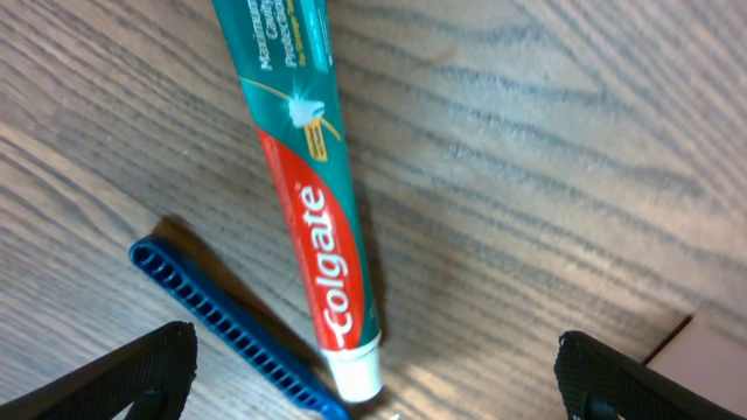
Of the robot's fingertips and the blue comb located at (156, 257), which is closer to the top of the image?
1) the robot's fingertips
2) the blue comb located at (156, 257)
2
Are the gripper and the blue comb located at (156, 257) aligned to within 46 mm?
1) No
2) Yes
1
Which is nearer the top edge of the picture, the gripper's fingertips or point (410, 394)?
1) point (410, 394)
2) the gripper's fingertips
2
